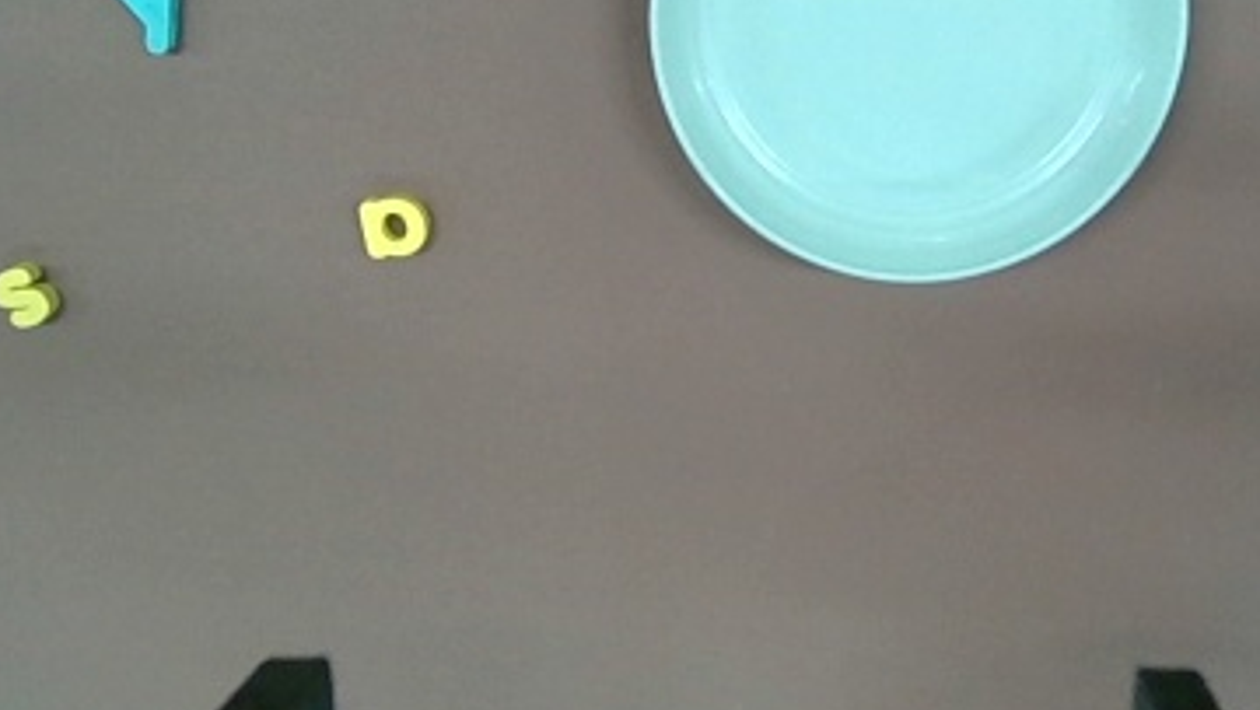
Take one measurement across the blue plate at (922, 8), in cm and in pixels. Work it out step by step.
Physical span ≈ 19.7 cm
Edges: (652, 15), (1188, 15)
Apparent span = 1188 - 652 = 536 px
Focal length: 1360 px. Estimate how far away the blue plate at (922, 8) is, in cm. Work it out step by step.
Depth = focal length × physical span / apparent span = 1360 × 19.7 / 536 = 50.0 cm
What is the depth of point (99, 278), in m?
0.551
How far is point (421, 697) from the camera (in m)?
0.611
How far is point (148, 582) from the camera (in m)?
0.592
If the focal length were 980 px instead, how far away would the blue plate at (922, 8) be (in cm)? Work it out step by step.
Depth = focal length × physical span / apparent span = 980 × 19.7 / 536 = 36.0 cm
